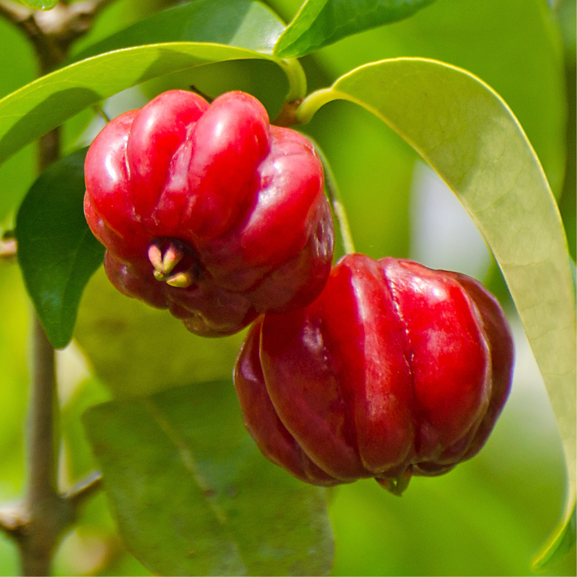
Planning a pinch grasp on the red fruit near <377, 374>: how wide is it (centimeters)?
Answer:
It measures about 2.6 centimeters.
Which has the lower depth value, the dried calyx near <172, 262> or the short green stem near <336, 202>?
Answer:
The dried calyx is closer.
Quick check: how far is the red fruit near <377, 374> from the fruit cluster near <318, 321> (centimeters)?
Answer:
That's roughly 0.7 centimeters.
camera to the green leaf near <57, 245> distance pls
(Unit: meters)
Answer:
Maybe 0.112 meters.
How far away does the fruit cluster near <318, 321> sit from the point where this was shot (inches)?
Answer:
The depth is 4.0 inches.
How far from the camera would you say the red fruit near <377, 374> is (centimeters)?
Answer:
About 10.0 centimeters from the camera.
